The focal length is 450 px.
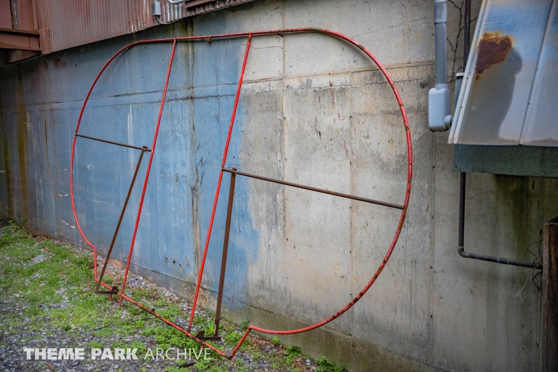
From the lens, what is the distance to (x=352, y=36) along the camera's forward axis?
4008 millimetres

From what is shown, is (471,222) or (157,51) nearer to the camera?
(471,222)

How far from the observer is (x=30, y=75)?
9.27 m

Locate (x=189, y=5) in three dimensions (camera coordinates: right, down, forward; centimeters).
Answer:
(-106, -213, 534)

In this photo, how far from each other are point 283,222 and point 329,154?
0.93 m

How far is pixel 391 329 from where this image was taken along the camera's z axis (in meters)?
3.93

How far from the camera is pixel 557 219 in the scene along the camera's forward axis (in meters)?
2.60

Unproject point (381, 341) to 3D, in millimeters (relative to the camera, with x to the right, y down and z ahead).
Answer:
(909, 1379, 4012)

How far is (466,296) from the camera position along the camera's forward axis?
3.45m

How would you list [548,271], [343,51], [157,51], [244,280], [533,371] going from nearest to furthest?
[548,271], [533,371], [343,51], [244,280], [157,51]

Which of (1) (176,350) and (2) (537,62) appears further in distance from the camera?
(1) (176,350)

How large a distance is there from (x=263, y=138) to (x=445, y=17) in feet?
7.46

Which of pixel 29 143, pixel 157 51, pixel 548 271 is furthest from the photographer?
pixel 29 143

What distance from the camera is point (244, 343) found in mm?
4875

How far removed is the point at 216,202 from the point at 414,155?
1857 mm

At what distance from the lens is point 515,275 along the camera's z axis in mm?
3197

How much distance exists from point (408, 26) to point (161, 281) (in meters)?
4.73

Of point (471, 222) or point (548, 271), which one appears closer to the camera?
point (548, 271)

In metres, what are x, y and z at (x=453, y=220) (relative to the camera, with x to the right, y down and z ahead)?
(1.35, 0.27, 3.49)

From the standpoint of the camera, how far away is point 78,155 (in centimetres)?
812

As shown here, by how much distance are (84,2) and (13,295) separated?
475cm

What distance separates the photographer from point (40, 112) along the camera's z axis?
909 centimetres

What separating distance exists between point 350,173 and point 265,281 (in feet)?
5.41
